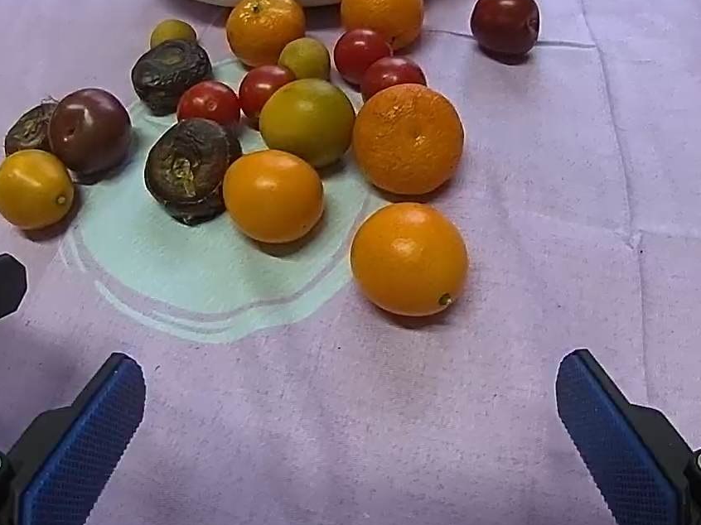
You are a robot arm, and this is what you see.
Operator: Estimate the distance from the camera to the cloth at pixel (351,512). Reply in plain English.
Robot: Approximately 133 mm.
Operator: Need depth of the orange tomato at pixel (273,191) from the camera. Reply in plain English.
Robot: 180 mm from the camera.
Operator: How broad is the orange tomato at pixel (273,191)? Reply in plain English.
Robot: 37 mm or so.
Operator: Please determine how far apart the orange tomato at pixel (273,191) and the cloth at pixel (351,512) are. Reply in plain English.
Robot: Around 111 mm, point to point.
